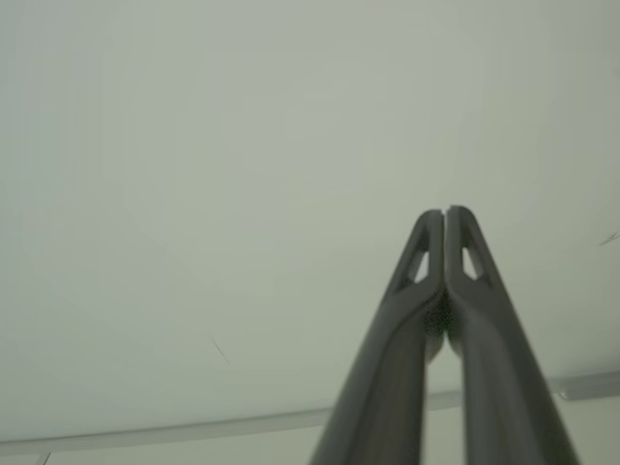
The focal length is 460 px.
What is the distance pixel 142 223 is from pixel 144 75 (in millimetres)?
198

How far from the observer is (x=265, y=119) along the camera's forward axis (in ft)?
1.78

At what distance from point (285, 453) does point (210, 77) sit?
618mm

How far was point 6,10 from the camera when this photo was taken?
49.6 cm

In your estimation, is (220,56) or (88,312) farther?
(88,312)

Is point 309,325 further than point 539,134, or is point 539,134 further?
point 309,325

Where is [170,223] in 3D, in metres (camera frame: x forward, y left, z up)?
(0.644, 0.171, 0.012)

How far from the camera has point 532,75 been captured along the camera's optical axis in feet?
1.55

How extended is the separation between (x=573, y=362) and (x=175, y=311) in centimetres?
68.1

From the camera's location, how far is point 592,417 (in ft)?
2.36

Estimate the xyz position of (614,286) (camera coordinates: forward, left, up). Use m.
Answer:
(0.656, -0.482, -0.091)

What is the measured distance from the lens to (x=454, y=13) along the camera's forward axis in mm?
445

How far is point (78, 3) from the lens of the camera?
1.587 feet

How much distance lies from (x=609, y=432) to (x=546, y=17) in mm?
674

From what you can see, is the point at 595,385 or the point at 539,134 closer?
the point at 539,134

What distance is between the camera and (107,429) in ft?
3.12

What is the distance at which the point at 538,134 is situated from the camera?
516 mm

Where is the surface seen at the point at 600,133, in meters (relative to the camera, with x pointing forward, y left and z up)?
(0.504, -0.356, 0.122)

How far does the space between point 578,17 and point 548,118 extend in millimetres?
118

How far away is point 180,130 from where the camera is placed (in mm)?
560

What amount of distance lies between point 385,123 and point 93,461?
2.539 feet
